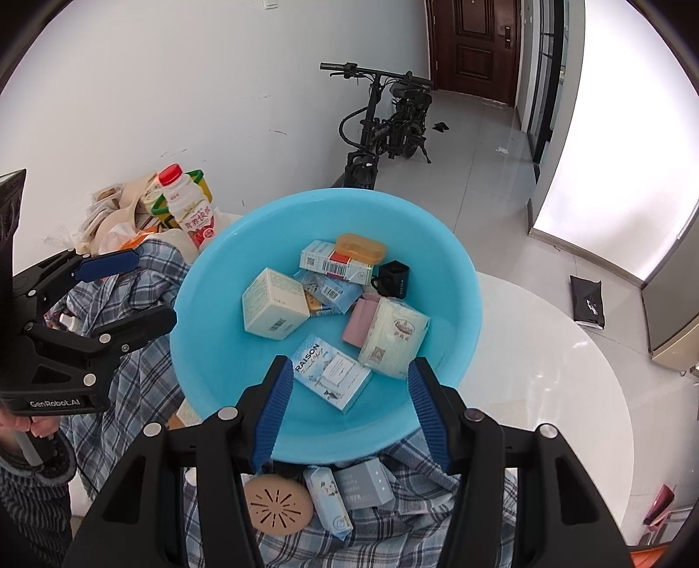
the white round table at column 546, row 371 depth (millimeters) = 269
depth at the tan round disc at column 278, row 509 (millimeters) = 210
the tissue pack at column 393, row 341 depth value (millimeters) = 274
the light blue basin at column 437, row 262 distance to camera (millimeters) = 267
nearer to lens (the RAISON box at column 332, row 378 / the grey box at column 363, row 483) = grey box
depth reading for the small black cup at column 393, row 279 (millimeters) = 311
